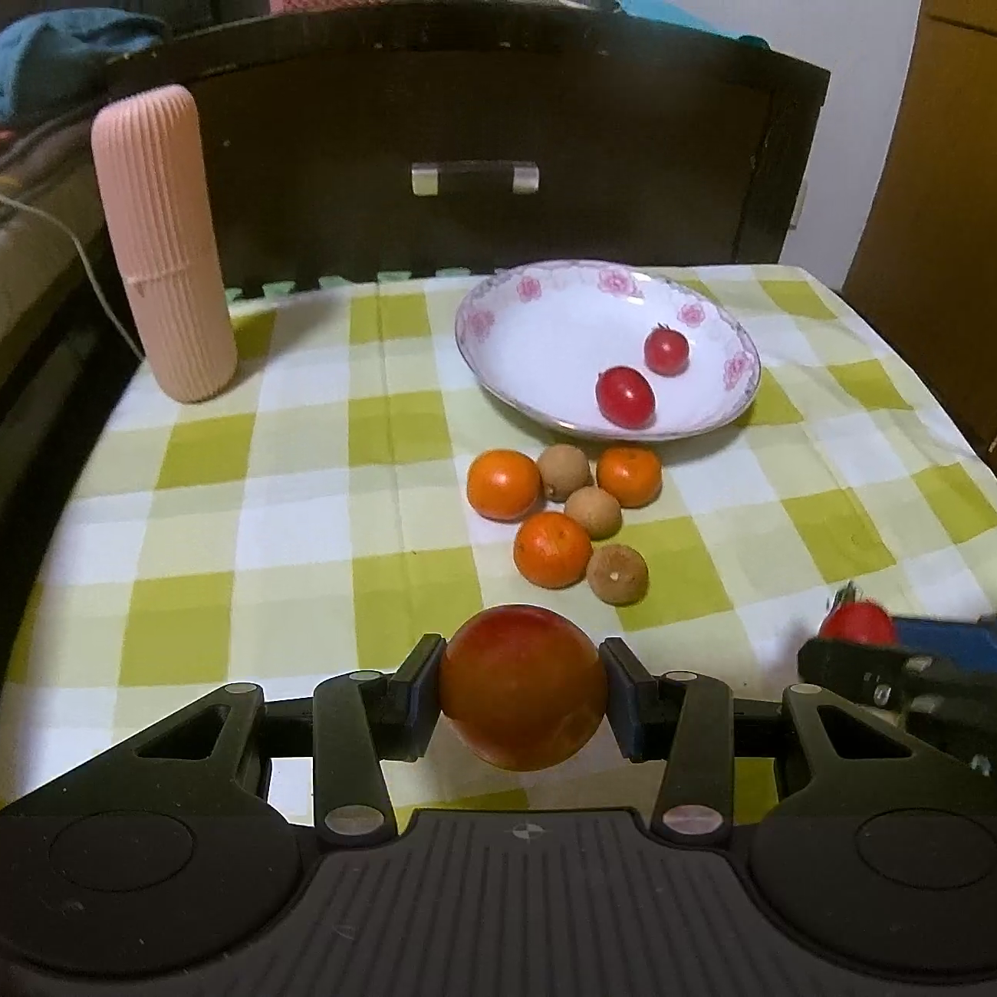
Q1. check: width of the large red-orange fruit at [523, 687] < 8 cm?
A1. Yes.

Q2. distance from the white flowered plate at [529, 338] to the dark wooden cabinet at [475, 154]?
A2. My estimate is 14.7 cm.

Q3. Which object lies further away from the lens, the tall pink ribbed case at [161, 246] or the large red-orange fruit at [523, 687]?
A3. It would be the tall pink ribbed case.

